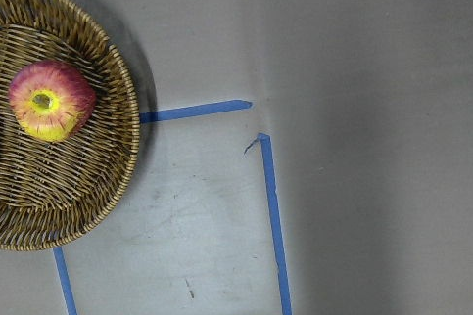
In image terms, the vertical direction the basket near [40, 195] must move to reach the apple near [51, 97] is up.
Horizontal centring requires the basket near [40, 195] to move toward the right.
